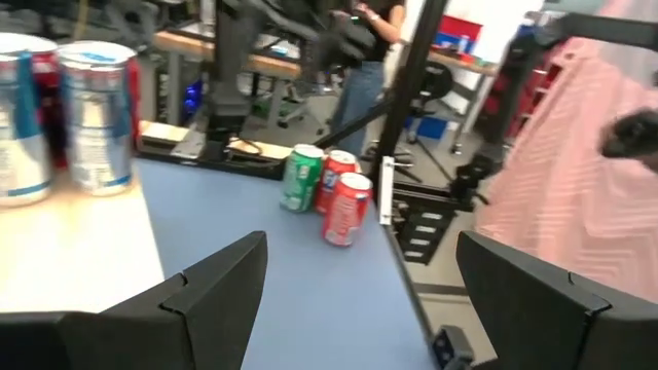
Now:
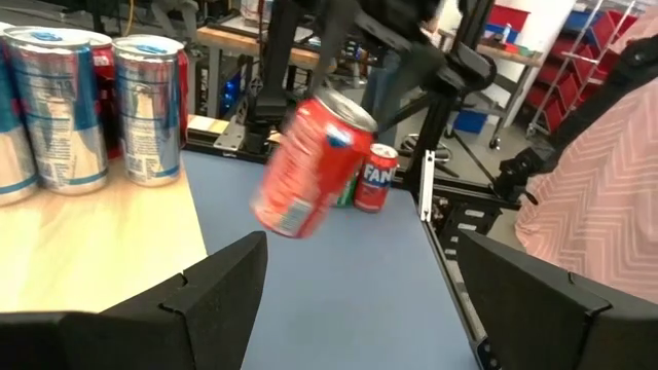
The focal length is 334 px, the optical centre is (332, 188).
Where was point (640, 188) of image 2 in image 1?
[582, 189]
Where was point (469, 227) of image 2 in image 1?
[427, 229]
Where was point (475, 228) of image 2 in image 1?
[434, 230]
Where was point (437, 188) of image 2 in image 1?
[397, 192]
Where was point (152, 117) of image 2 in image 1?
[101, 126]
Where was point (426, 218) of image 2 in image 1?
[385, 221]
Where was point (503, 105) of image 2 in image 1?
[462, 112]
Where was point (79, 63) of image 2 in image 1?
[19, 70]
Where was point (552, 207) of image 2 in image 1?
[507, 208]
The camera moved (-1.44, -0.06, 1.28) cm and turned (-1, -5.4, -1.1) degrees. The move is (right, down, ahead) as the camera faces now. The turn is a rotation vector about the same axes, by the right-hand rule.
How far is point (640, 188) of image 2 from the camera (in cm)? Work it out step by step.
Same point in image 1: (582, 189)
Lens distortion: small
Without the rotation = (582, 189) rotated by (1, 5.4, 1.1) degrees = (635, 189)
Parallax in x = 635 − 640 = -5 px, too small to triangulate
Depth by eye ≈ 162.6 cm
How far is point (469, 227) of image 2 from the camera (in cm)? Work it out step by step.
Same point in image 1: (427, 229)
Lens distortion: small
Without the rotation = (427, 229) rotated by (1, 5.4, 1.1) degrees = (461, 226)
Parallax in x = 461 − 469 = -8 px, too small to triangulate
Depth by eye ≈ 81.4 cm
